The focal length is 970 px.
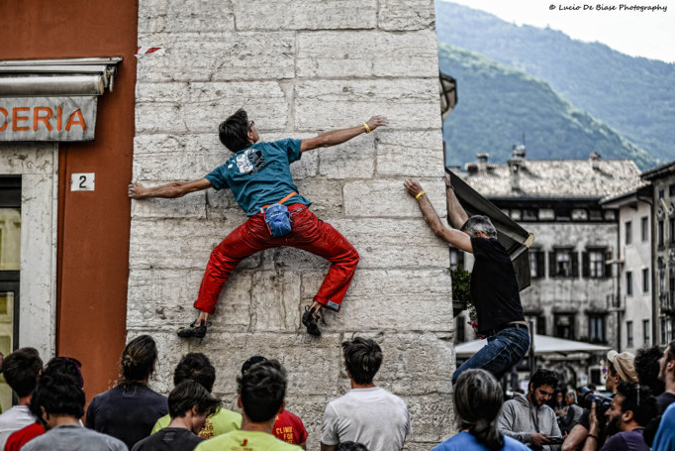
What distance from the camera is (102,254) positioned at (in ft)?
26.8

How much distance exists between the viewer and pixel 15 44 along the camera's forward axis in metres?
8.57

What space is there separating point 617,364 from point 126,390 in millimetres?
3459

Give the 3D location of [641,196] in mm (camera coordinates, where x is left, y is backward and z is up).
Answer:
(-16517, -52665, 1558)

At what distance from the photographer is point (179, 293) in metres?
7.85

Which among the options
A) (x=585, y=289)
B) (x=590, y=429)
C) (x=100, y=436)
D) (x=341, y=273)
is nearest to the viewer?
(x=100, y=436)

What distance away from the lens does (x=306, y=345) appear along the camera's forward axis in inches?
302

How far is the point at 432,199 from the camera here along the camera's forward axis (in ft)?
25.8

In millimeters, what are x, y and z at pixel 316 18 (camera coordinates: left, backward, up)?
(180, -8192, 1748)

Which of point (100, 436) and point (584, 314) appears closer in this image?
point (100, 436)

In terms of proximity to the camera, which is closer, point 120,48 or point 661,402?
point 661,402

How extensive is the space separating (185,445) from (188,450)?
29 mm

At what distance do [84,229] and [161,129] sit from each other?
108 centimetres

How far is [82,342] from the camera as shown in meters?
8.07

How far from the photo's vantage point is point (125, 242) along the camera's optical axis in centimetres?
816

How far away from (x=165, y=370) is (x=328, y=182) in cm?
199

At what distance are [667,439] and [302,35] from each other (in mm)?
5073

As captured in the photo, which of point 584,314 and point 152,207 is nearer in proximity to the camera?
point 152,207

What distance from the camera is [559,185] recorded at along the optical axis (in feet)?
208

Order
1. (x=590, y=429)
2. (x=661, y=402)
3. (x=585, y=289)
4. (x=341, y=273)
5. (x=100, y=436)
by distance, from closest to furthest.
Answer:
(x=100, y=436)
(x=661, y=402)
(x=590, y=429)
(x=341, y=273)
(x=585, y=289)

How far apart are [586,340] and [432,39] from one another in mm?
57355

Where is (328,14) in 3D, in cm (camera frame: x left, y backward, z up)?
(8, -819, 178)

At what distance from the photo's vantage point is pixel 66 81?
8203 mm
